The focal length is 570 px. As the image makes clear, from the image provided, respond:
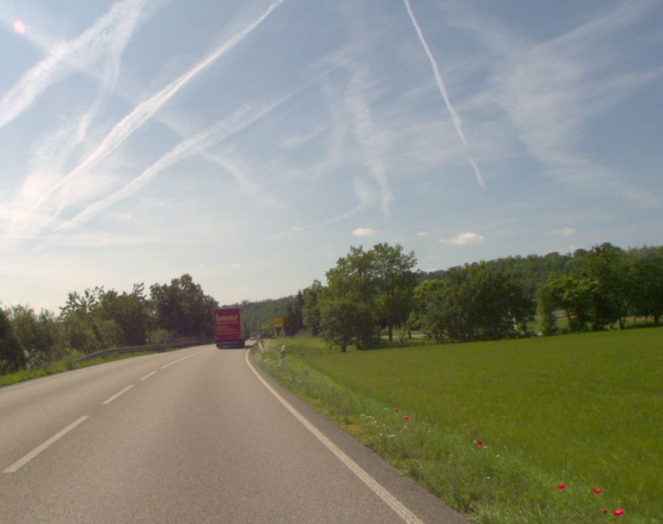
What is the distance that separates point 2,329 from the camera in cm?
2429

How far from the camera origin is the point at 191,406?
35.5 ft

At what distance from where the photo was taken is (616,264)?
249ft

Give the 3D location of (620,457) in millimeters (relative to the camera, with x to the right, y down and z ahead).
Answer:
(4966, 3542, 11607)

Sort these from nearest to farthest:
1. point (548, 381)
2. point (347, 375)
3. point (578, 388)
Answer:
point (578, 388) → point (548, 381) → point (347, 375)

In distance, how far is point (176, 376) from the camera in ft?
59.1

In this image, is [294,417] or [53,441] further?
[294,417]

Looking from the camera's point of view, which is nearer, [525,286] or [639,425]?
[639,425]

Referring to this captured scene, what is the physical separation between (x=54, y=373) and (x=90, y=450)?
16.4 meters

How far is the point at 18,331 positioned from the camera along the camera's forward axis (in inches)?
1091

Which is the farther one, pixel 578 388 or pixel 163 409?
pixel 578 388

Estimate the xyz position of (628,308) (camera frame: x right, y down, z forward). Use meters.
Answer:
(33.45, 6.03, 78.58)

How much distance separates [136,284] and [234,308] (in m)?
11.2

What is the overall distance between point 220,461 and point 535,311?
72097 mm

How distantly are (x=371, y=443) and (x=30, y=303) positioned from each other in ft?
101

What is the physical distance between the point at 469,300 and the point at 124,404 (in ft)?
223

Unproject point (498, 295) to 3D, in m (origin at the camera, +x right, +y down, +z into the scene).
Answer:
(17.80, 4.15, 72.30)

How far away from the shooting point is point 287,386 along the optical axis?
1471 centimetres

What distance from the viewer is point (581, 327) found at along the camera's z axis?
248 ft

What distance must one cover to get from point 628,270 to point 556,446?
69.2 metres

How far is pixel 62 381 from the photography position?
16546mm

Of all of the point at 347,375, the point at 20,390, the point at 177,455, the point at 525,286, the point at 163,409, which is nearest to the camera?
the point at 177,455

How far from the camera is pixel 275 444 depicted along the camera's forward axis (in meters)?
7.17
